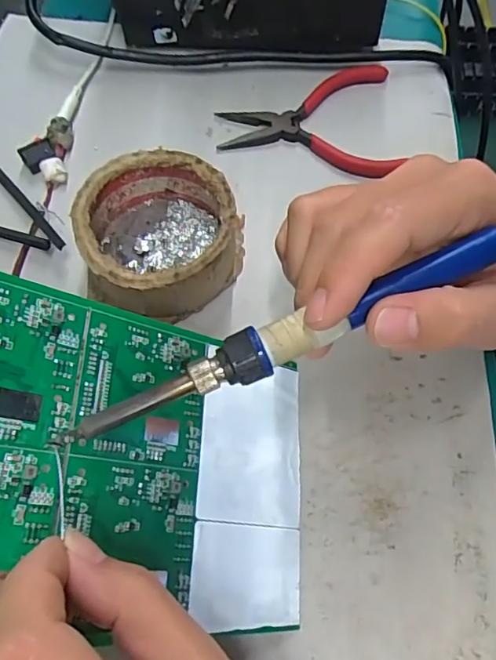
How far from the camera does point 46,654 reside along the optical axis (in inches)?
4.95

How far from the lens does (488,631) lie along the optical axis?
240mm

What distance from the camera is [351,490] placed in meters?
0.265

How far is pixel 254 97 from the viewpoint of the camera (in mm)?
364

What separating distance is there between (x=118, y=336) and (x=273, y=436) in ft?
0.306

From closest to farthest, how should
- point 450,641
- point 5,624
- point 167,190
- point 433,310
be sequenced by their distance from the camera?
1. point 5,624
2. point 433,310
3. point 450,641
4. point 167,190

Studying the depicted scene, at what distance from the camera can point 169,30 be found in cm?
35.8

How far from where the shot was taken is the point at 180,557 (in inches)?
8.42

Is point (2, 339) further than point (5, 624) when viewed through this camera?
Yes

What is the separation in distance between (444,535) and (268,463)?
3.69 inches

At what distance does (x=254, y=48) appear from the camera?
0.370 metres

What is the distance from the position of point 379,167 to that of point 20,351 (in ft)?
0.804

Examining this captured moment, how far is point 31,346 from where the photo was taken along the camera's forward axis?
20.0 centimetres

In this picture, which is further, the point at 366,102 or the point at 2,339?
the point at 366,102

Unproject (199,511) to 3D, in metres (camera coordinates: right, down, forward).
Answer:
(-0.021, 0.078, 0.226)

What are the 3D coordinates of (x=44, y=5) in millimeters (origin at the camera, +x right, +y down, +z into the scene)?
(-146, -233, 376)

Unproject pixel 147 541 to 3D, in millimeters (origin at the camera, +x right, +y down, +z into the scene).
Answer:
(-40, 84, 207)

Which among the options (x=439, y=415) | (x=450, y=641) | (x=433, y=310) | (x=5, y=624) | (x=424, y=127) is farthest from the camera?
(x=424, y=127)

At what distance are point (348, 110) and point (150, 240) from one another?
0.166 m

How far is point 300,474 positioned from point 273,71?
0.911ft

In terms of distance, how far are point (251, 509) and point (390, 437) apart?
0.279 ft

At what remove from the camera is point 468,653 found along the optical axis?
236 mm

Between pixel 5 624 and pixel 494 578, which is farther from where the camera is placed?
pixel 494 578
